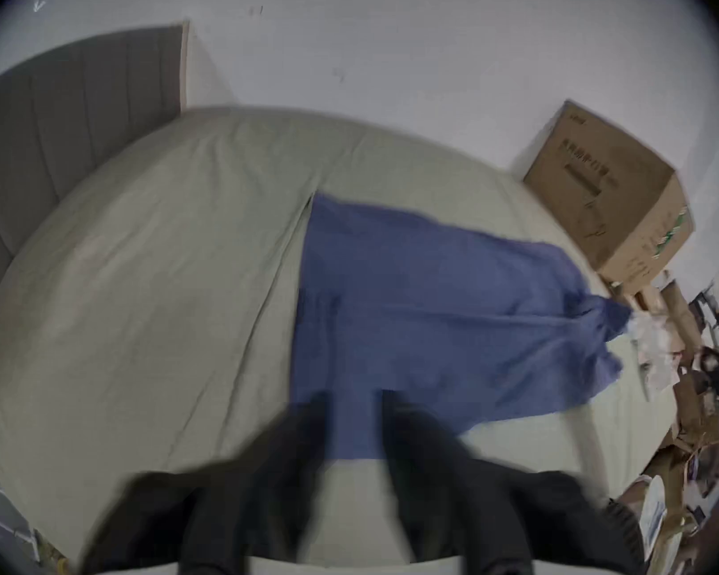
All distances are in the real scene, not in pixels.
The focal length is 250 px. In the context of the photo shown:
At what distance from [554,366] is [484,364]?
5.88 inches

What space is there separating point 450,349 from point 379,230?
199mm

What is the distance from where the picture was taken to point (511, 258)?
0.429m

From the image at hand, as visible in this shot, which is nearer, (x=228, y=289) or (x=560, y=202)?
(x=228, y=289)

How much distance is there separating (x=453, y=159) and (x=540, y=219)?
362 millimetres

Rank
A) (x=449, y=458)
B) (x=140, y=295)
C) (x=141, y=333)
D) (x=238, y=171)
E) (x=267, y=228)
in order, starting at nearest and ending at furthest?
(x=449, y=458), (x=141, y=333), (x=140, y=295), (x=267, y=228), (x=238, y=171)

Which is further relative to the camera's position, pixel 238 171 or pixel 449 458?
pixel 238 171

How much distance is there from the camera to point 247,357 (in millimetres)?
206

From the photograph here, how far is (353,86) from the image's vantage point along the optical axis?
720 mm

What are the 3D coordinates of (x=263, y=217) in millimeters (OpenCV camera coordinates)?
(-133, -97, 325)

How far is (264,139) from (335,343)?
517 millimetres

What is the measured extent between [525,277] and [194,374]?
1.669 ft

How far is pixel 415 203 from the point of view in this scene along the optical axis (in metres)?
0.456

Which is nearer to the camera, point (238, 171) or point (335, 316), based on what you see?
point (335, 316)

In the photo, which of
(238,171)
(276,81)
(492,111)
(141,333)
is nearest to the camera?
(141,333)

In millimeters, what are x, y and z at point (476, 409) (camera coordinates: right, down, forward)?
(122, 127, 225)

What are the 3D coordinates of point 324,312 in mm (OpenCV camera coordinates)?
(-36, 26, 257)

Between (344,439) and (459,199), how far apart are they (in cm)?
54.0

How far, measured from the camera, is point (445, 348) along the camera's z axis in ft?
0.874

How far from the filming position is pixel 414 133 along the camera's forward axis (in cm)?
85.2

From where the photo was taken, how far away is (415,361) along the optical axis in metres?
0.246

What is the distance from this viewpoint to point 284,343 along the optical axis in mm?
225

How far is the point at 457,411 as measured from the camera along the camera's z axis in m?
0.220
